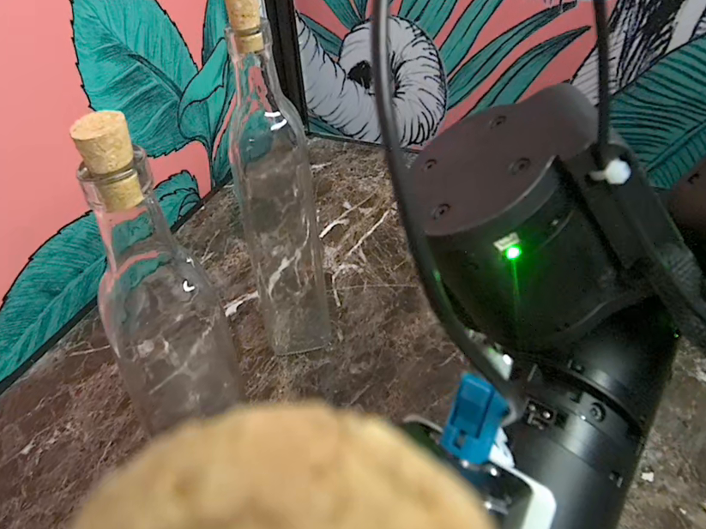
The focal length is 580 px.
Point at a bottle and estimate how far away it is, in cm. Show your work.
Location: (267, 129)
Endpoints: (233, 175), (309, 164)
Apparent size = √((309 − 233)² + (175 − 164)²) = 77 px
True size ≈ 5.3 cm
Distance from the camera = focal length × true size / apparent size = 580 × 5.3 / 77 = 39.9 cm
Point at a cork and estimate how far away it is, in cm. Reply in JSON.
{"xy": [100, 136], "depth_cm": 22.5}
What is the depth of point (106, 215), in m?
0.243
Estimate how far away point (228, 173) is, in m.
0.794
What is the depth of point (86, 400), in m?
0.480
